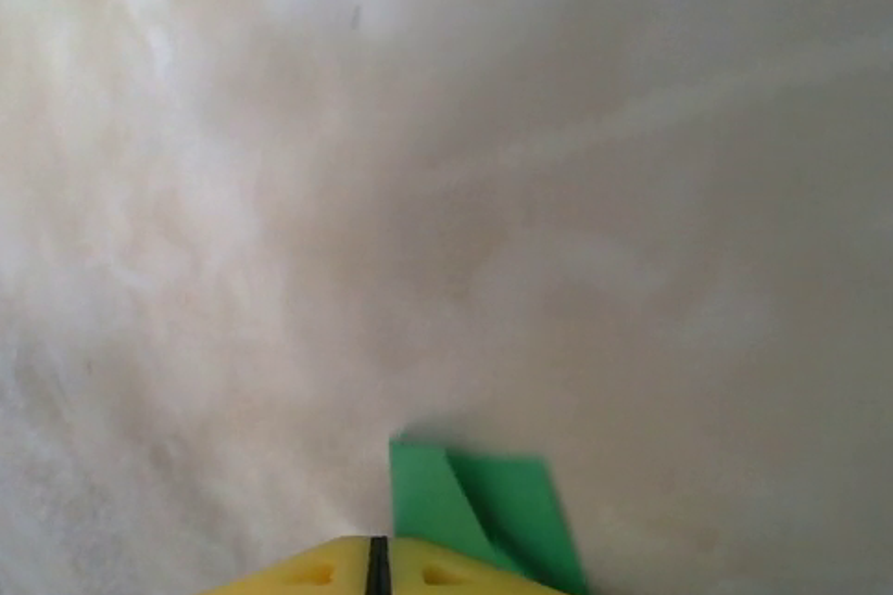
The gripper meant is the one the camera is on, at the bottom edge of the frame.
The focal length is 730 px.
If the end effector should aim straight at the green paper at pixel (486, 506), what in-plane move is needed (millimeters)?
Move 12 millimetres to the right and 15 millimetres up.

